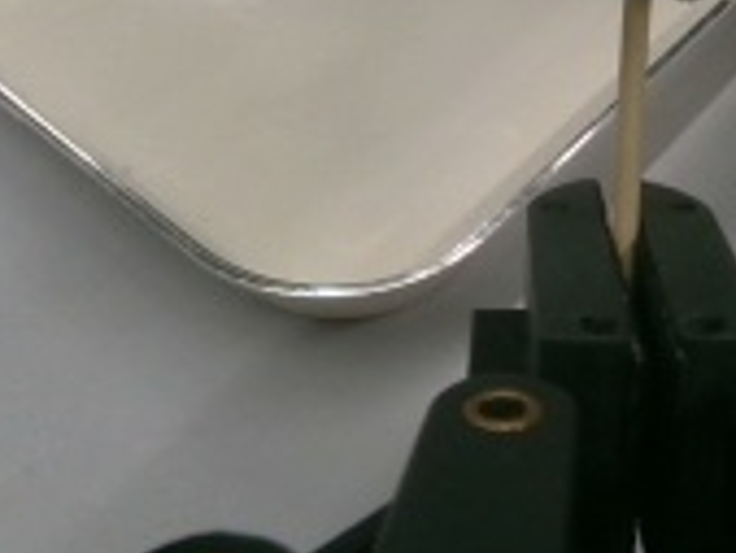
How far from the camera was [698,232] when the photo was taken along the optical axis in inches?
3.45

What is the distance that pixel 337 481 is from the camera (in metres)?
0.142

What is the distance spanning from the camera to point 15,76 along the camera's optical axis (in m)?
0.187

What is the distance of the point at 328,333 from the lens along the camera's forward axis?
155 mm

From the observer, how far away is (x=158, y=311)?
0.523ft

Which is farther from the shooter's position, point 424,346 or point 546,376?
point 424,346

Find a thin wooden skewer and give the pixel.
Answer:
(638, 97)

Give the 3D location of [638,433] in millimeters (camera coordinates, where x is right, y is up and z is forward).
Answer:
(24, -14, 81)

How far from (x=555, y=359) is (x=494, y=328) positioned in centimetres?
1.1

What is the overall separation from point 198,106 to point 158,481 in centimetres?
7.2

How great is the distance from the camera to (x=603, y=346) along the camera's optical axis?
0.076 m

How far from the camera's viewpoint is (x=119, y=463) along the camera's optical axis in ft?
0.477

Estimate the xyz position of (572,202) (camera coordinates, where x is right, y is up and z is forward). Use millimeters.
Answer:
(22, 8, 98)

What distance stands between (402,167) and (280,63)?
3.5 cm

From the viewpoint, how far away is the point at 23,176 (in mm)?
176

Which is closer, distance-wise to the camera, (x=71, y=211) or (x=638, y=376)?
(x=638, y=376)

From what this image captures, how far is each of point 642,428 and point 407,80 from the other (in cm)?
11.5

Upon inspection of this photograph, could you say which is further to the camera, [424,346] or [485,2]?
[485,2]
